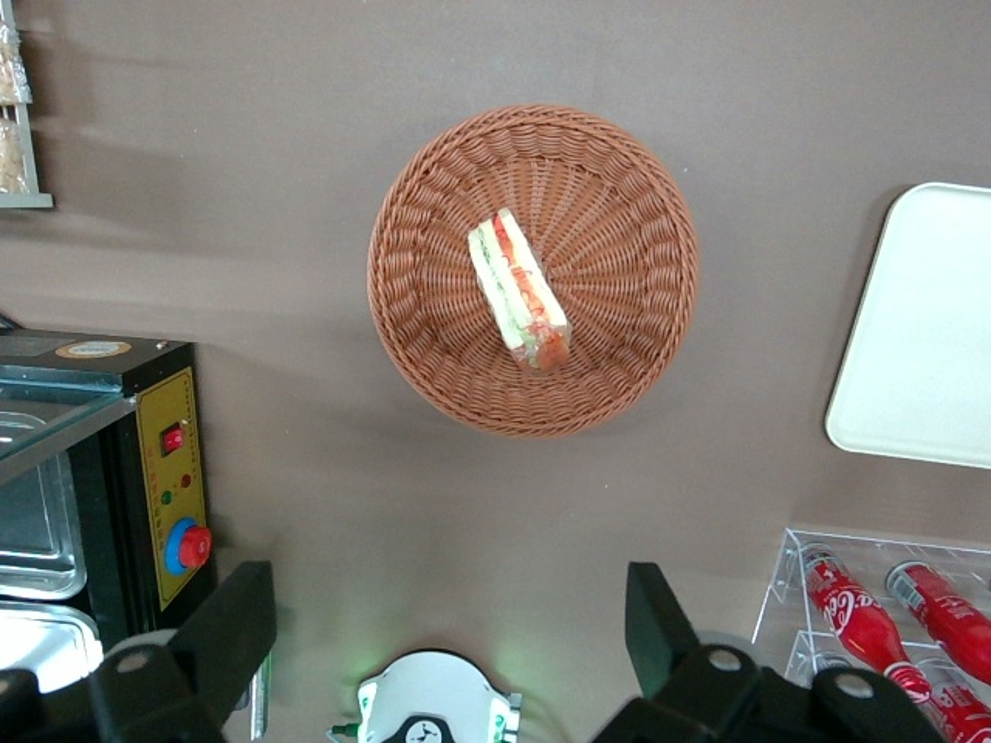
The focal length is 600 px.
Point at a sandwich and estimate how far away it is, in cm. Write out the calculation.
Position in the image: (516, 288)
Edges: (489, 307), (546, 279)
Size in pixels = √((546 − 489)² + (307 − 279)²) = 64 px
Real size ≈ 5.2 cm
Distance = focal length × real size / size in pixels = 600 × 5.2 / 64 = 48.8 cm
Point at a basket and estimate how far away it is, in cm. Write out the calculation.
Position in the image: (635, 186)
Edges: (367, 270), (697, 270)
Size in pixels = 697 − 367 = 330 px
Real size ≈ 29.1 cm
Distance = focal length × real size / size in pixels = 600 × 29.1 / 330 = 52.9 cm
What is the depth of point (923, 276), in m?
0.565
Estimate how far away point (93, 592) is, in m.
0.574
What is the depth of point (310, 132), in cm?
55.7
